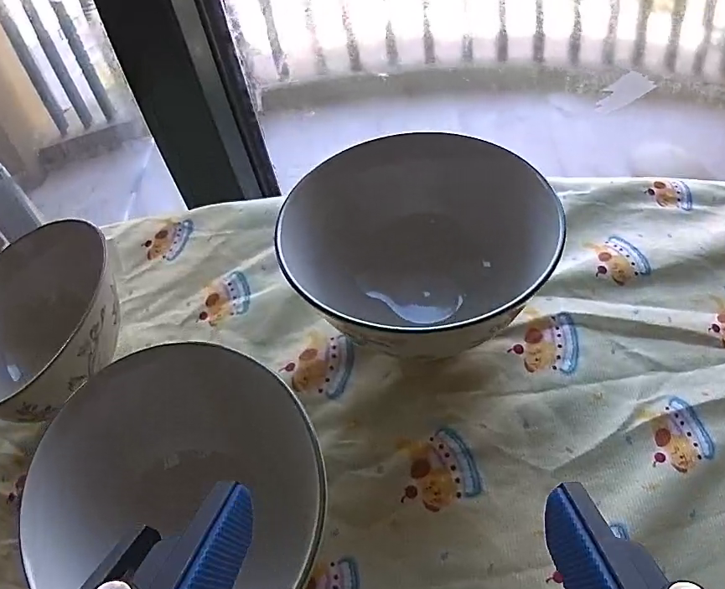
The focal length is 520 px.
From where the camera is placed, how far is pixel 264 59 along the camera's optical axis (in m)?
0.479

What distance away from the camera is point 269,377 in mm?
178

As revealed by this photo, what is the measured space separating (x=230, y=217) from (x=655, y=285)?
0.903ft

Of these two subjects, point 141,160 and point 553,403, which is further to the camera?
point 141,160

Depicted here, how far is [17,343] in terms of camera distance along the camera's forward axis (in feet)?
0.872

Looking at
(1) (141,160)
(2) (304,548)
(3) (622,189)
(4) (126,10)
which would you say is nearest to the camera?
(2) (304,548)

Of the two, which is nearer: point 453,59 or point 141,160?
point 453,59

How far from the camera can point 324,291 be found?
0.227 meters

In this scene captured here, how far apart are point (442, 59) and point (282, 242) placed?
355 mm

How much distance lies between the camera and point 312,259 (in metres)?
0.237

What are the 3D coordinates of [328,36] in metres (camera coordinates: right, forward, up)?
(-0.037, 0.465, 0.256)

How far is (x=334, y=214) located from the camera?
10.04 inches

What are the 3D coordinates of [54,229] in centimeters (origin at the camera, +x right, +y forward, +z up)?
(-18.8, 27.5, 4.4)

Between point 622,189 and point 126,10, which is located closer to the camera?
point 622,189

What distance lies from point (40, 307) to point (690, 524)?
14.64 inches

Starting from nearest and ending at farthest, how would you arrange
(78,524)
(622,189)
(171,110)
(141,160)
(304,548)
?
(304,548)
(78,524)
(622,189)
(171,110)
(141,160)

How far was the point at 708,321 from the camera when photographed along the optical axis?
9.55 inches

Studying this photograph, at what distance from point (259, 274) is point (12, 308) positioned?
6.40 inches

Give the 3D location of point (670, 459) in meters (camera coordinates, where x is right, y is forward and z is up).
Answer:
(0.143, 0.199, -0.073)

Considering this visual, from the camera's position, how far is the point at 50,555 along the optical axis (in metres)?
0.155

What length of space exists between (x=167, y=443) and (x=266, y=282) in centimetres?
12.6

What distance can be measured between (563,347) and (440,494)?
0.099 metres

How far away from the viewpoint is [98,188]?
1.736m
